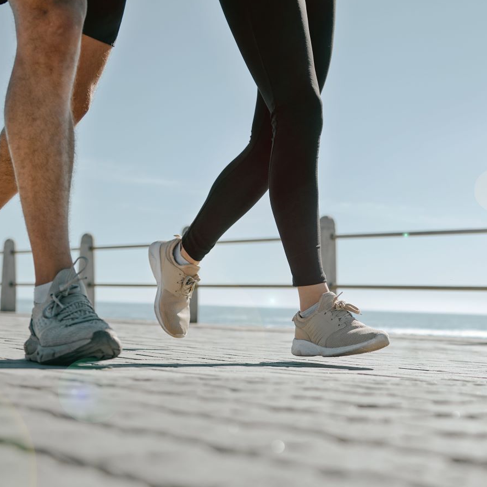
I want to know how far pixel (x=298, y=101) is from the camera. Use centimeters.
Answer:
Roughly 257.0 centimeters from the viewpoint.
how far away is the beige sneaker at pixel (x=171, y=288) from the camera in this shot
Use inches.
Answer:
It's roughly 108.4 inches from the lens.
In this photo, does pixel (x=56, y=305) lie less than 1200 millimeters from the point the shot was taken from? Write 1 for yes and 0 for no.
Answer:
0
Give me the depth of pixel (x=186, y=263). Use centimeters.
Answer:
Its depth is about 274.9 centimeters.
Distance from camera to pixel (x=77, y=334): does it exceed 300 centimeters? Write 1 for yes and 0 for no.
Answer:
0
